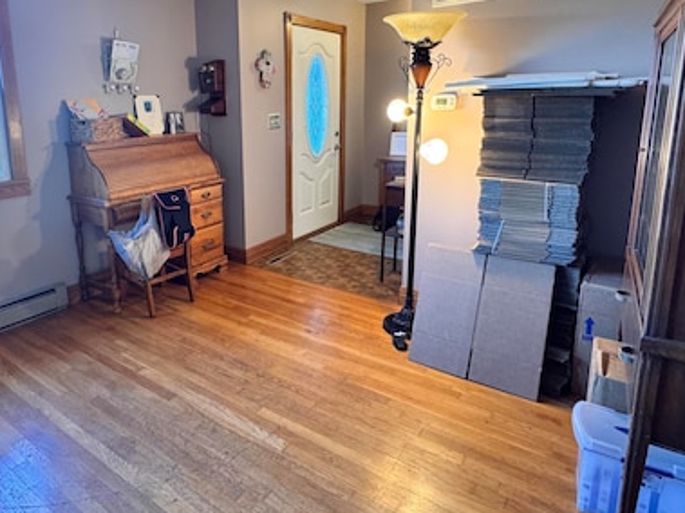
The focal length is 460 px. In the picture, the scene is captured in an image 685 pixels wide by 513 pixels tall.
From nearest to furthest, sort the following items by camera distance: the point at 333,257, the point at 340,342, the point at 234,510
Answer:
1. the point at 234,510
2. the point at 340,342
3. the point at 333,257

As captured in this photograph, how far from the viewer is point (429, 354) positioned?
2646 millimetres

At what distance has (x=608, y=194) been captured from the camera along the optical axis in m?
2.59

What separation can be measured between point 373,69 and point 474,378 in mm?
3735

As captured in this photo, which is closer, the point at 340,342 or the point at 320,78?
the point at 340,342

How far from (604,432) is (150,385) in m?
1.90

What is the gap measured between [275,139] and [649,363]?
3276 mm

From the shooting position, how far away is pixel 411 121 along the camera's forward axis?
2747 mm

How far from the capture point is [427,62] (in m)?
2.41

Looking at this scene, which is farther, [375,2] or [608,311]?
[375,2]

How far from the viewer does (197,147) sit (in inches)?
140

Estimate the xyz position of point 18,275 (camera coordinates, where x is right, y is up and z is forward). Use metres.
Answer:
(-2.14, -0.13, 2.75)

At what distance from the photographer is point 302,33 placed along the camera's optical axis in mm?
4044

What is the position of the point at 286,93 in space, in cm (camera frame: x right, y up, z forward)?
(-53, 152, 399)

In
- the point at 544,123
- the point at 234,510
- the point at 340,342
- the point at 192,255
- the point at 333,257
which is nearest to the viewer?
the point at 234,510

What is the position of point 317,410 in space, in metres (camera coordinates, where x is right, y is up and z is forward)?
(-0.14, -0.69, 2.23)

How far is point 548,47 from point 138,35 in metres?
2.75

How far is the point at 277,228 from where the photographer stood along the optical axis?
427 centimetres

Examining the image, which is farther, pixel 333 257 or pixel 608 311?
pixel 333 257

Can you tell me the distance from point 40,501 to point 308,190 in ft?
11.4

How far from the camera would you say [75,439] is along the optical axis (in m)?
1.92

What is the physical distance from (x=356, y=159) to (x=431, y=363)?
3.26 metres
